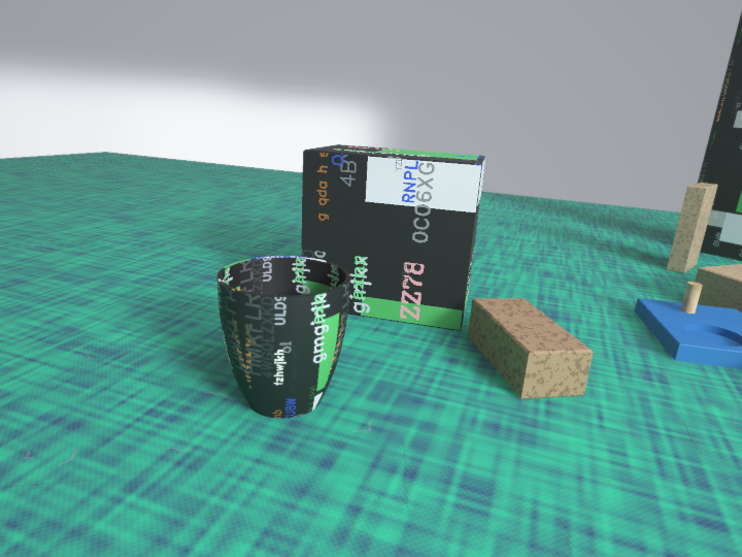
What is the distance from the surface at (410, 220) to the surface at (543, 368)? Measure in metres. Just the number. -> 0.094
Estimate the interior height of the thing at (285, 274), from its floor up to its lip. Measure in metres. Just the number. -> 0.043
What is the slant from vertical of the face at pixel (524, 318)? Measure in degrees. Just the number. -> 90
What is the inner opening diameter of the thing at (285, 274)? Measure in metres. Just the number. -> 0.042
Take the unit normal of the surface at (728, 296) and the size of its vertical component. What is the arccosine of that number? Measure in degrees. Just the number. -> 90
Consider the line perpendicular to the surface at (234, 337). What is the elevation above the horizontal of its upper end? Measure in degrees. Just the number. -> 6
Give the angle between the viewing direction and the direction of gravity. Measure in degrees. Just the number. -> 72
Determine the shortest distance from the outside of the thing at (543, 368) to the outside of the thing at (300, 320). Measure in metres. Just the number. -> 0.070
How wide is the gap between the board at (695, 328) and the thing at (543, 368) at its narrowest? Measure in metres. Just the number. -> 0.065
